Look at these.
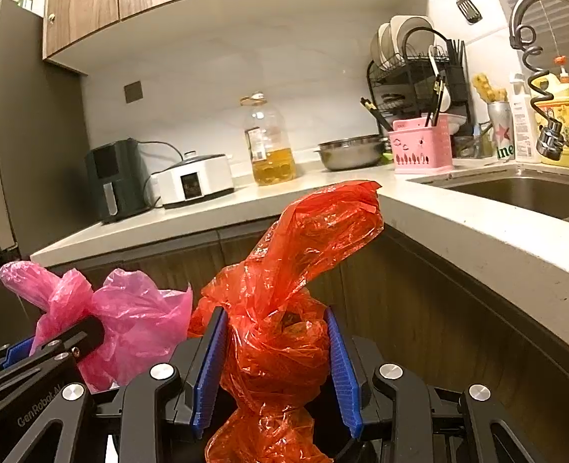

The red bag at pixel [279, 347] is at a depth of 10 centimetres.
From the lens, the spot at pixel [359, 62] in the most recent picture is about 119 centimetres away.
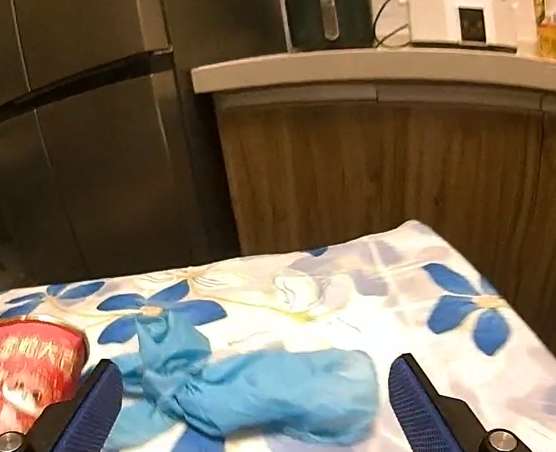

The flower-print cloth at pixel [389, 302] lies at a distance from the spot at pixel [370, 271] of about 5 centimetres.
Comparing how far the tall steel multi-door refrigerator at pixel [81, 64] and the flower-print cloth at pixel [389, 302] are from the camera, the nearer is the flower-print cloth.
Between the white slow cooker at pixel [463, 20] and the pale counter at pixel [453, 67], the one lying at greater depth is the white slow cooker.
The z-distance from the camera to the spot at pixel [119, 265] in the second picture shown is 86 centimetres.
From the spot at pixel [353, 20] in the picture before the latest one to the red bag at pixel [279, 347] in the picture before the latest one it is 149 centimetres.
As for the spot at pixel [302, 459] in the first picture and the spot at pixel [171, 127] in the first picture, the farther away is the spot at pixel [171, 127] in the first picture.
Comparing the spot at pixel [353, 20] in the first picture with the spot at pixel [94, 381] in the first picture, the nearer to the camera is the spot at pixel [94, 381] in the first picture.
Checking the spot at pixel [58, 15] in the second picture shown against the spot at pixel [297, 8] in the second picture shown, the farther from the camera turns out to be the spot at pixel [297, 8] in the second picture shown.
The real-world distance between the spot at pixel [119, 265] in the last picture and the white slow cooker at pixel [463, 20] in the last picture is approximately 95 centimetres.
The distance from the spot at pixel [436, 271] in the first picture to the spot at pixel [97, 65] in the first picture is 152 centimetres.
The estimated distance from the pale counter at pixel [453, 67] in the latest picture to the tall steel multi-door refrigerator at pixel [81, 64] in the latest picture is 66 centimetres.
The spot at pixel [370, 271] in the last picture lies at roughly 31 centimetres from the camera.
